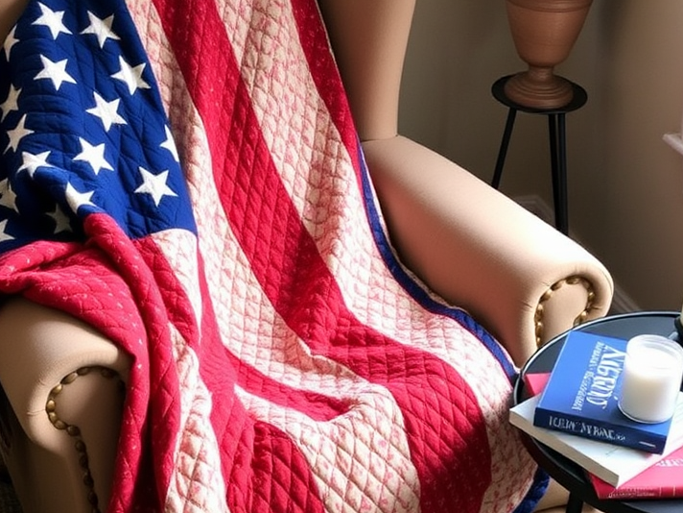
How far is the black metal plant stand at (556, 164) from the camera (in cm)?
242.4
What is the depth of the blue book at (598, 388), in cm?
143.1
